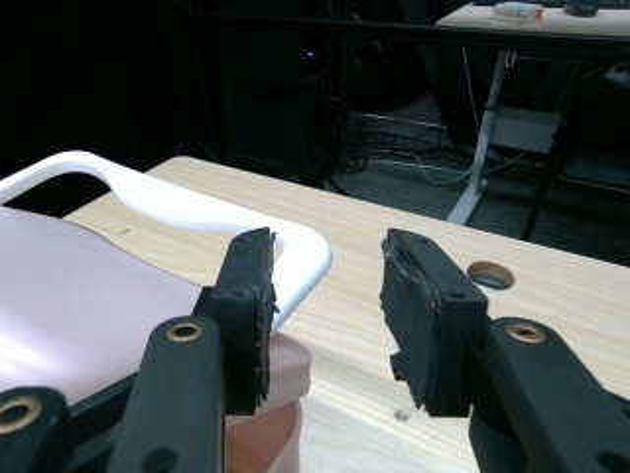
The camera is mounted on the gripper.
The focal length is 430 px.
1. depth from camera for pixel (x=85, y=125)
1223 mm.
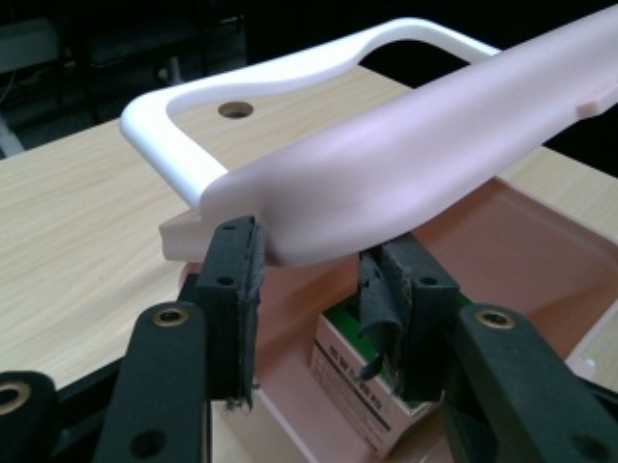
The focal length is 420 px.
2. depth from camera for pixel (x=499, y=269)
314 mm.
